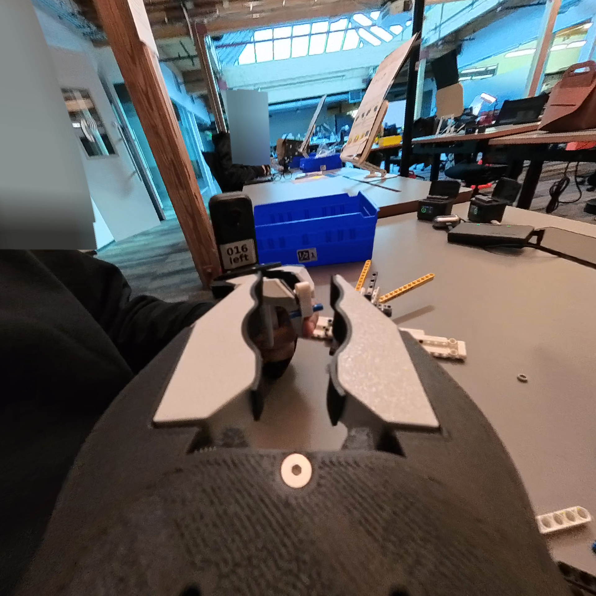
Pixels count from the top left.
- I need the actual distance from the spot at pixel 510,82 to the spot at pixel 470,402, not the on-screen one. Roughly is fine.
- Around 746 cm, point to point.
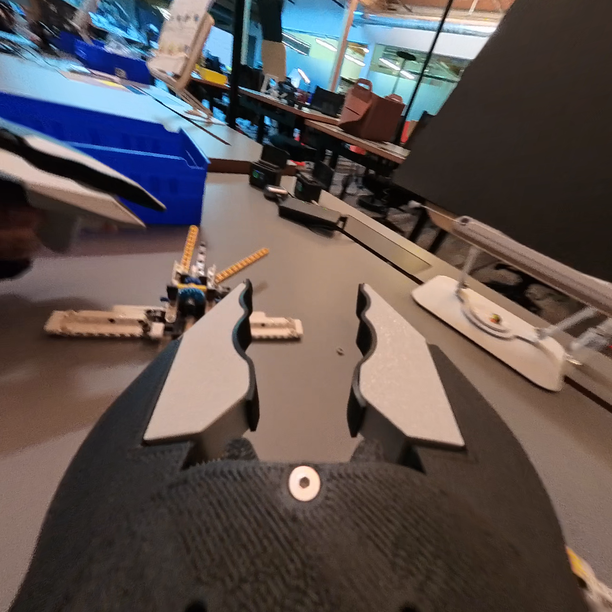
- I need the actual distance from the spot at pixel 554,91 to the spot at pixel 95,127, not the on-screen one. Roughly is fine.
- Around 67 cm, point to point.
